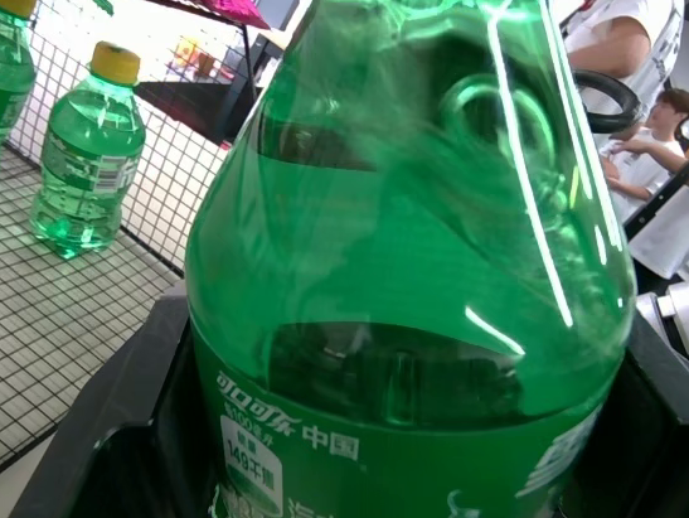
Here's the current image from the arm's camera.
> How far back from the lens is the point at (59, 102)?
12.6 in
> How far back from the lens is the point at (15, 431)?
10.1 in
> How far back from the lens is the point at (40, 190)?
13.6 in
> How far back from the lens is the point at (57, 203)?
13.5 in
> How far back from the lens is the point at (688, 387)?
2.5 in
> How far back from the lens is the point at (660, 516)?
2.5 in
